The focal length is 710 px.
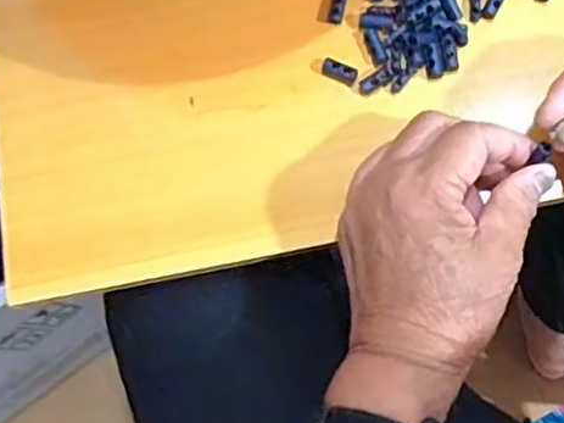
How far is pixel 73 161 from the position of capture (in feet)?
1.30

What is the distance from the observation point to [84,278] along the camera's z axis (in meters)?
0.38

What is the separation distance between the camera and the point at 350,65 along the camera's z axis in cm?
37.3

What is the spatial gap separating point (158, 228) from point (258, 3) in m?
0.13

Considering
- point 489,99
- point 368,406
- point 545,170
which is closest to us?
point 368,406

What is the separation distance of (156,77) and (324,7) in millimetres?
97

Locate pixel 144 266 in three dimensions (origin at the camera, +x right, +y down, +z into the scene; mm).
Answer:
(-68, 28, 380)

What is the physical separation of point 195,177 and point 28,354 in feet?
1.48

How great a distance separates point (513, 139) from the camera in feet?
1.05

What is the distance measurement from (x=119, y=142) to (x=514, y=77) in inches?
8.35

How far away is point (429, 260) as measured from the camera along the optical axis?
0.954ft

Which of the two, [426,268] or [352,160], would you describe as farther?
[352,160]

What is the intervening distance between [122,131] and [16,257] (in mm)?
83

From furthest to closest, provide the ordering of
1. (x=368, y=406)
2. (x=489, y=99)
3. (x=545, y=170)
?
1. (x=489, y=99)
2. (x=545, y=170)
3. (x=368, y=406)

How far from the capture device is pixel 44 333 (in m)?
0.72

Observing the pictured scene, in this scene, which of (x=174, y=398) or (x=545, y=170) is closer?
(x=545, y=170)

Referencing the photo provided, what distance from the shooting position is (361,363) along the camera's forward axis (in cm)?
30.0

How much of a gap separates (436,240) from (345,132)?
3.94 inches

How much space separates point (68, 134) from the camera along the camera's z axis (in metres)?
0.40

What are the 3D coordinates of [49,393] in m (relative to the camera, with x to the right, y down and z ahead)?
(-0.265, 0.213, 0.900)

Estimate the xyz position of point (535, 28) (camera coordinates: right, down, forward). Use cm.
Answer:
(13.5, -9.9, 36.2)

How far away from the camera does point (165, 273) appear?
37.9 centimetres
